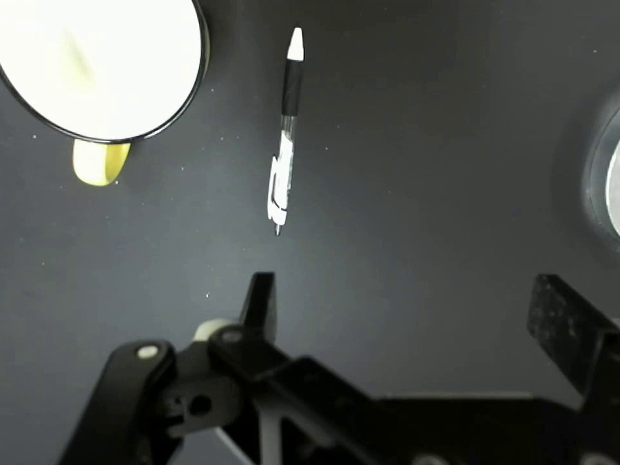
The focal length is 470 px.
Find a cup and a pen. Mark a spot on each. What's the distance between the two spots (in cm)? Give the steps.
Cup: pixel (99, 161), depth ≈ 24.8 cm
Pen: pixel (290, 97), depth ≈ 31.4 cm
Difference across the image ≈ 11.0 cm
Depth difference = 31.4 - 24.8 = 6.6 cm
Distance = √(difference across the image² + depth difference²) = √(11.0² + 6.6²) = 12.8 cm
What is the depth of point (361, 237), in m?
0.365
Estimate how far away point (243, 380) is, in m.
0.101
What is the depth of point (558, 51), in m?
0.334
